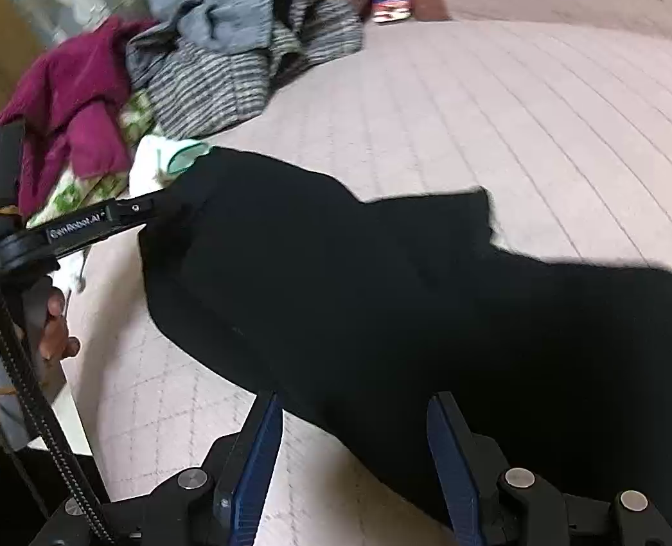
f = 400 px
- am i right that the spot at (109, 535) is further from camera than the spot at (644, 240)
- no
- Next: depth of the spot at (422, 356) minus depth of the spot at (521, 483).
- 10.0 centimeters
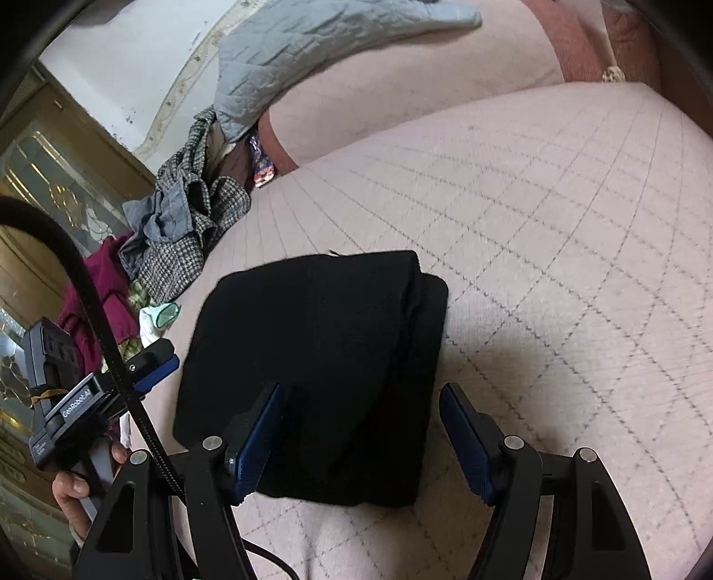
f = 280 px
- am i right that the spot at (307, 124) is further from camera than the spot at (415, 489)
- yes
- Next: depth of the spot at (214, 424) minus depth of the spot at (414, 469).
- 3.6 centimeters
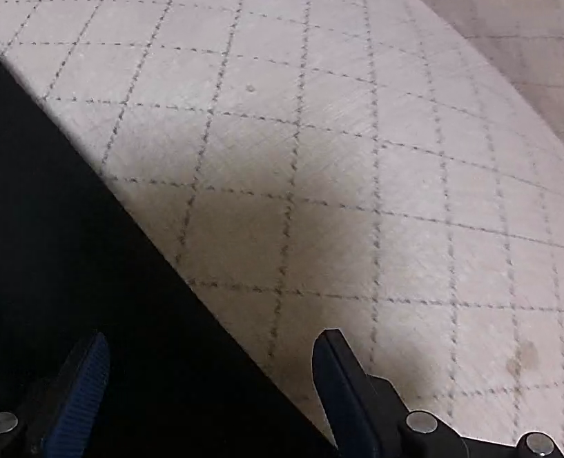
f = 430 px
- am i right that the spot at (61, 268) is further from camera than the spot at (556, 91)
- no
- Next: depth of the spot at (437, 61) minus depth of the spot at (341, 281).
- 7.8 centimeters
